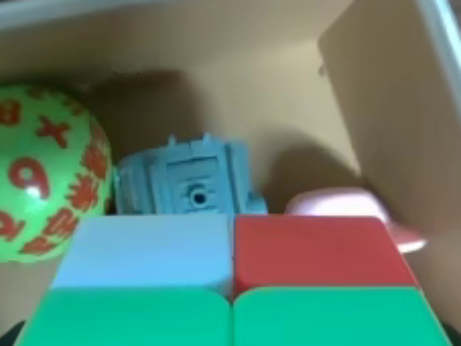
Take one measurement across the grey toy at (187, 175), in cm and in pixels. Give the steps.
Physical span ≈ 4.7 cm
Edge pixels: (116, 175), (250, 175)
Apparent span = 250 - 116 = 134 px
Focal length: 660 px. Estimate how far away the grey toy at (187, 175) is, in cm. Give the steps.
Depth = focal length * physical span / apparent span = 660 * 4.7 / 134 = 23.1 cm
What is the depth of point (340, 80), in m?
0.308
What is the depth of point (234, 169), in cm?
22.6
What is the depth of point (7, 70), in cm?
23.2
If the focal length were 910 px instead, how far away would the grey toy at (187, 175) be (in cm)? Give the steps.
Depth = focal length * physical span / apparent span = 910 * 4.7 / 134 = 31.9 cm
